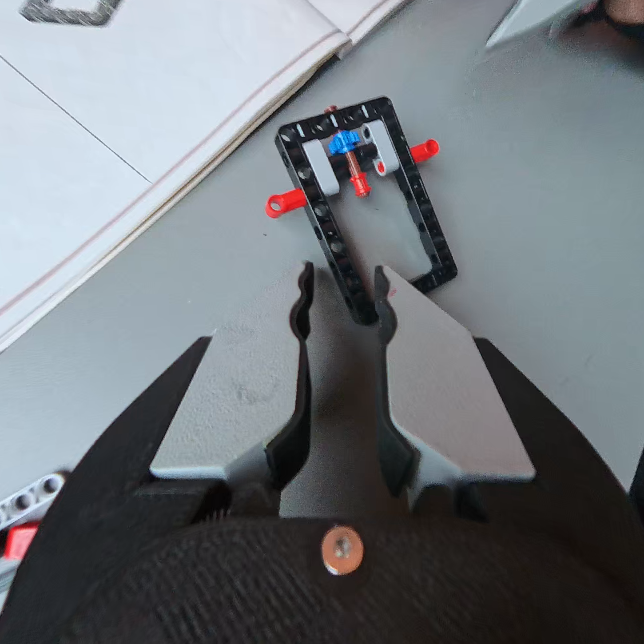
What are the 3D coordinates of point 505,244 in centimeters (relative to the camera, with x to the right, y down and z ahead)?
(9.9, -4.2, 18.3)

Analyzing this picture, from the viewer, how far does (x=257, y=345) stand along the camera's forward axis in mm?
94

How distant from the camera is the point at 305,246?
16.1 centimetres

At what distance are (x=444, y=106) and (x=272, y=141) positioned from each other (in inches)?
4.03

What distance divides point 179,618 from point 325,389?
10.7cm

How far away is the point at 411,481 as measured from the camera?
0.239 feet

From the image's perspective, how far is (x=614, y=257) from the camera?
7.72 inches

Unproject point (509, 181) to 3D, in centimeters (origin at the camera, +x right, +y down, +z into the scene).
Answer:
(10.6, -8.0, 19.1)

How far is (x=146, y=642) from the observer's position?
0.150 ft

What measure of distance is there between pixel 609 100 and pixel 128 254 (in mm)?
305

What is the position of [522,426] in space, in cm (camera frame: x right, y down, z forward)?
(4.0, 2.1, 7.0)

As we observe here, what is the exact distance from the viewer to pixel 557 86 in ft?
0.694

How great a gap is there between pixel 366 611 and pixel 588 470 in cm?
4.6

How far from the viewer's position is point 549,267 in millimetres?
186

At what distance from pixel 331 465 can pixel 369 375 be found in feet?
0.129

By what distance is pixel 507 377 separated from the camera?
8.1 centimetres

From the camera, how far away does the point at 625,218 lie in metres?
0.203

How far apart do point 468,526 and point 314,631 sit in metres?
0.025
